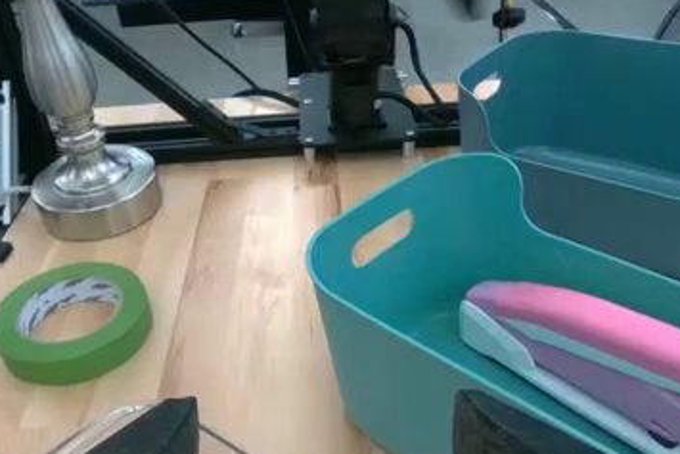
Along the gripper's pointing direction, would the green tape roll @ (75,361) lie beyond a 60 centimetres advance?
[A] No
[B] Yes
A
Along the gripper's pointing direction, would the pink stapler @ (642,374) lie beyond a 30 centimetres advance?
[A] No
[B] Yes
A
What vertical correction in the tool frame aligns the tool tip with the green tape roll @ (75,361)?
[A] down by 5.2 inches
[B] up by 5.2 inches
A
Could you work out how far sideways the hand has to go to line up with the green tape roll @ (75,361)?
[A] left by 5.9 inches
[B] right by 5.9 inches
A
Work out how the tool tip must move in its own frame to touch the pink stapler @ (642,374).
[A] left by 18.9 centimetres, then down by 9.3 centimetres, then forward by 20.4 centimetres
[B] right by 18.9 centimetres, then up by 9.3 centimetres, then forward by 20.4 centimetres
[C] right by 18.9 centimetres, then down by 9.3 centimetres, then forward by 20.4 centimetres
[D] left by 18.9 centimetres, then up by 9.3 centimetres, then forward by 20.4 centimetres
C
